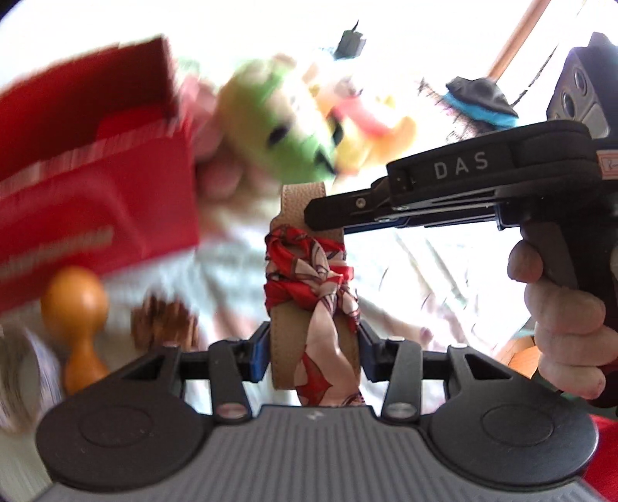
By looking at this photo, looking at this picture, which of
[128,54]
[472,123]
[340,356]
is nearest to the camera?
[340,356]

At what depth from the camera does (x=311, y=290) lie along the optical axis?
0.125 meters

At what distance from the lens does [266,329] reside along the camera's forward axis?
125 millimetres

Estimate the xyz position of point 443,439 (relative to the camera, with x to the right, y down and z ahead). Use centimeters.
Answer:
(2.7, 4.0, 4.8)

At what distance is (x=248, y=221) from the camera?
268 millimetres

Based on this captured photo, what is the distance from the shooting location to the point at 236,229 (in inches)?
10.22

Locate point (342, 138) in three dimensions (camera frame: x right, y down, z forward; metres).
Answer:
(0.025, -0.124, 0.282)

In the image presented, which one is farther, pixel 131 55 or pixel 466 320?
pixel 466 320

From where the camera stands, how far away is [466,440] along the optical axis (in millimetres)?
47

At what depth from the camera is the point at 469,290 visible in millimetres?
306

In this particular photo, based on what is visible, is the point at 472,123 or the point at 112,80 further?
the point at 472,123

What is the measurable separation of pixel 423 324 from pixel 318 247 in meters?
0.185

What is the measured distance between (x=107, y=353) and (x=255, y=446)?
0.654 feet

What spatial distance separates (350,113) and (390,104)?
80 mm

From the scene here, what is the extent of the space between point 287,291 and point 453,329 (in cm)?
22.3

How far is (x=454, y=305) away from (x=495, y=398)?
254 mm

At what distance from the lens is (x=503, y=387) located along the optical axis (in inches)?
2.44

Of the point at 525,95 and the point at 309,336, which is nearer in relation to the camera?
the point at 309,336

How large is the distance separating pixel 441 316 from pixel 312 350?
0.695 ft

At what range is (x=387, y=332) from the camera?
0.824ft

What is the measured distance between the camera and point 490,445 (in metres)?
0.043

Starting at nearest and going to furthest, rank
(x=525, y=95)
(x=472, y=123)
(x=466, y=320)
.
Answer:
(x=466, y=320) < (x=472, y=123) < (x=525, y=95)

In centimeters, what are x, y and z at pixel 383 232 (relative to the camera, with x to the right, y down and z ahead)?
(7.2, -2.7, 31.0)
